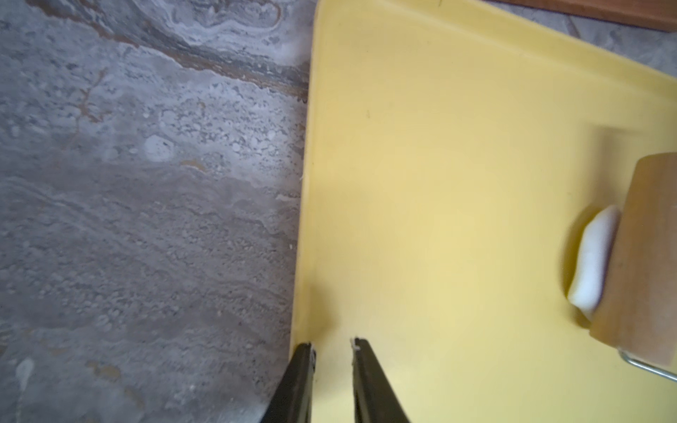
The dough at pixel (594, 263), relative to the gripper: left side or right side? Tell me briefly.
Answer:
right
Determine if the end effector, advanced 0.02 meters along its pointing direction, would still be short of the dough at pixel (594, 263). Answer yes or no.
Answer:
yes
